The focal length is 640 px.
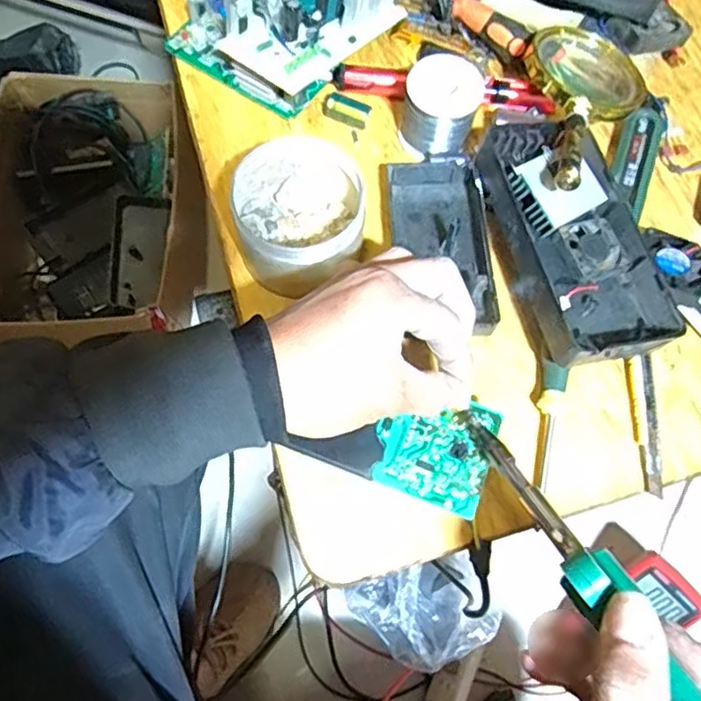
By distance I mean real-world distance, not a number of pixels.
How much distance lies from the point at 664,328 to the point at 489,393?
0.372 ft

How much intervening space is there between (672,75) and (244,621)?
746mm

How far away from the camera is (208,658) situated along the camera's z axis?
0.746 meters

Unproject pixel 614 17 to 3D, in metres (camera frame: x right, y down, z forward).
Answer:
(0.205, -0.259, 0.497)

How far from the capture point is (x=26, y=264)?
0.935 metres

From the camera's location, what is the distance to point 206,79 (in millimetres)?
489

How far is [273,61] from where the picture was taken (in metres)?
0.459

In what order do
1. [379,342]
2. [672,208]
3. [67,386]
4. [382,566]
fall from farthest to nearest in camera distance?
[672,208]
[382,566]
[379,342]
[67,386]

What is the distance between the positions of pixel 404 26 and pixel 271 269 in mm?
250

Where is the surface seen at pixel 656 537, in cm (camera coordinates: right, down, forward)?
(43.9, 26.9, 91.8)

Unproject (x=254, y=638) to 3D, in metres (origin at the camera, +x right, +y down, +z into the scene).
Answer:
(-0.121, 0.363, 0.805)

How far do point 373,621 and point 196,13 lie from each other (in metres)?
0.682

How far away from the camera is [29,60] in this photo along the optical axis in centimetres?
105.2

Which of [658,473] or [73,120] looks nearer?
[658,473]

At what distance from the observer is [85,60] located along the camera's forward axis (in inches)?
46.57

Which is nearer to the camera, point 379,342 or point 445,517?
point 379,342

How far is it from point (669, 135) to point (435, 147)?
0.183 metres

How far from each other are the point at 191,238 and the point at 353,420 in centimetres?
65.1

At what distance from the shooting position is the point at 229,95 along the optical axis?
0.487 metres

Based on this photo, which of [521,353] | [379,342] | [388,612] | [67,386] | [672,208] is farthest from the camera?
[388,612]

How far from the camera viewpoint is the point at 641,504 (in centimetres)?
93.2

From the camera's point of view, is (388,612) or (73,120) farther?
(73,120)

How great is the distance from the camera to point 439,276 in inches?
13.82
